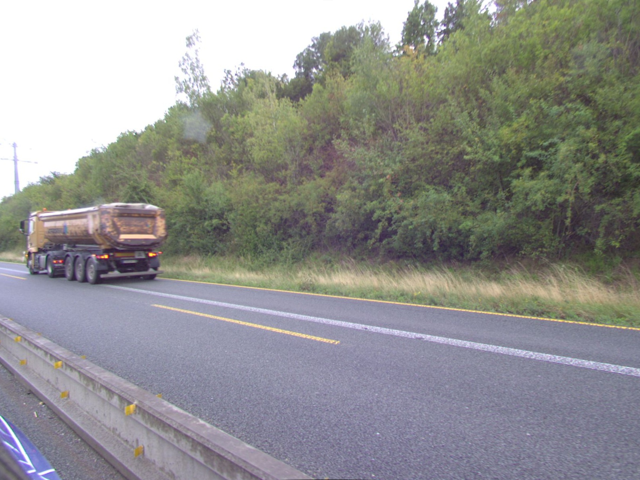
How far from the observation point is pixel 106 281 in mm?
14389

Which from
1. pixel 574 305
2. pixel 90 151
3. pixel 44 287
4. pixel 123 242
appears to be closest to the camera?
pixel 574 305

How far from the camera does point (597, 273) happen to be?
10.0 m

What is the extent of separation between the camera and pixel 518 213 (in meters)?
10.8

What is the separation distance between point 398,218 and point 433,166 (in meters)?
2.34

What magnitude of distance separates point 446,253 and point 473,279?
1.49m

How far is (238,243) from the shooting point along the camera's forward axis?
66.1 ft

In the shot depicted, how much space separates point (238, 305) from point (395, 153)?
852cm

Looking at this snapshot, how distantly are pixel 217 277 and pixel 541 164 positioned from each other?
41.7 feet

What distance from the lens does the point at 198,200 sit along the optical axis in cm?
2330

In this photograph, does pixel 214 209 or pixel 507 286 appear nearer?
pixel 507 286

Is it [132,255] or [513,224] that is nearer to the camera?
[513,224]

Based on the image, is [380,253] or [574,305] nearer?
[574,305]

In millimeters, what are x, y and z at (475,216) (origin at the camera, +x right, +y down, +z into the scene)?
(4783, -707, 12196)

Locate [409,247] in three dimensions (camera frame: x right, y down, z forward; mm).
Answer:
(3199, 257, 14187)

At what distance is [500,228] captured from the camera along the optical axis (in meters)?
10.6

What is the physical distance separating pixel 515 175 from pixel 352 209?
588 centimetres

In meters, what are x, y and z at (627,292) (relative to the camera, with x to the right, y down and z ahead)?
(7.00, 1.15, 8.89)

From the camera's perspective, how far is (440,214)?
493 inches

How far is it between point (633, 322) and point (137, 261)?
14176mm

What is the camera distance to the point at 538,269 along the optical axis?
1099cm

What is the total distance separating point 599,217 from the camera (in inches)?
411

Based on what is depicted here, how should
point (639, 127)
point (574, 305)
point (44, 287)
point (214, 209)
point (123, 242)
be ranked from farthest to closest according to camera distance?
point (214, 209) > point (44, 287) > point (123, 242) > point (639, 127) > point (574, 305)
